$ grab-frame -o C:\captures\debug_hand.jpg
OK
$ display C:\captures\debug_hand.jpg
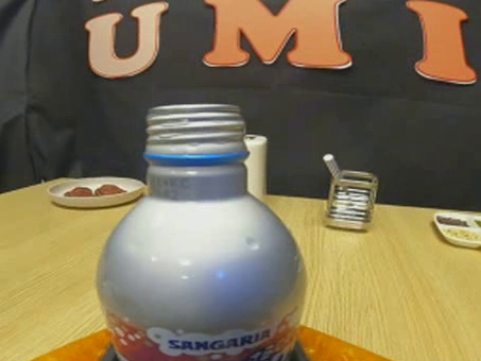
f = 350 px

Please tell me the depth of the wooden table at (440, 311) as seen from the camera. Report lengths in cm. 30.1 cm.
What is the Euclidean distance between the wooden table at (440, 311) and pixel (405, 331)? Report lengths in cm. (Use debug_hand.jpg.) 6.4 cm.
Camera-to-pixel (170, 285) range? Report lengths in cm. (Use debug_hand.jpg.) 8.2 cm.
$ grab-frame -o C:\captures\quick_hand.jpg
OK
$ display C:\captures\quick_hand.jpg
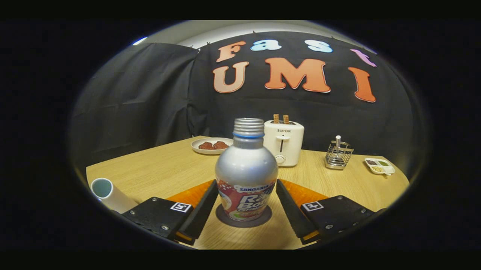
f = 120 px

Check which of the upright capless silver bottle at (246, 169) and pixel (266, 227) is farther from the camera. Pixel (266, 227).
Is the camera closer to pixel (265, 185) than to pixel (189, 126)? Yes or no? Yes.
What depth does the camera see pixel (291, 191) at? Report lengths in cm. 11.2 cm.
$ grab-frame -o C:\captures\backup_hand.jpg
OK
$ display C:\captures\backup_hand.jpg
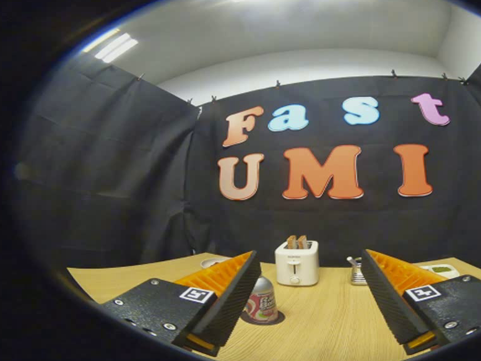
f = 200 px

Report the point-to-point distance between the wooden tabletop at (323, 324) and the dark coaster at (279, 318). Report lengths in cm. 10.4 cm.
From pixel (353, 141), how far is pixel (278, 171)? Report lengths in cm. 39.5 cm.
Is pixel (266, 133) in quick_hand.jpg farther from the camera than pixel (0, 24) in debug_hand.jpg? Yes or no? No.
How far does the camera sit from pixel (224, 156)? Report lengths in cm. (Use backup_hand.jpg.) 116.7 cm.
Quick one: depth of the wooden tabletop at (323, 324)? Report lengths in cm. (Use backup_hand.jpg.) 30.6 cm.
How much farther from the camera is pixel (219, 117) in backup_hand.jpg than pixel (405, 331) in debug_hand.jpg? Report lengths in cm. 98.4 cm.
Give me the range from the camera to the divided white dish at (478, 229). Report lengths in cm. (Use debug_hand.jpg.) 49.3 cm.
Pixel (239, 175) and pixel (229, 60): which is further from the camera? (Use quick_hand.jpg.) Pixel (229, 60).
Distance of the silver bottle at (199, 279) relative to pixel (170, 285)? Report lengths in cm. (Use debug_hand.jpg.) 0.7 cm.
